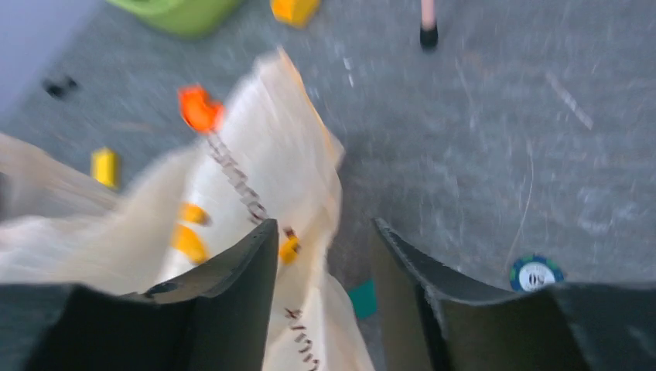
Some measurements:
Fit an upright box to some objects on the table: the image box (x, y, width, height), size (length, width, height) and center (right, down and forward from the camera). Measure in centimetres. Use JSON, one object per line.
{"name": "black plastic part", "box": [420, 25, 19, 26], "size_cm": [1.6, 1.4, 2.2], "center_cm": [11.2, -16.1, 36.9]}
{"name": "orange plastic object", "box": [178, 85, 46, 49], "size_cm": [10.0, 4.6, 1.8], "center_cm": [-16.7, -10.0, 42.5]}

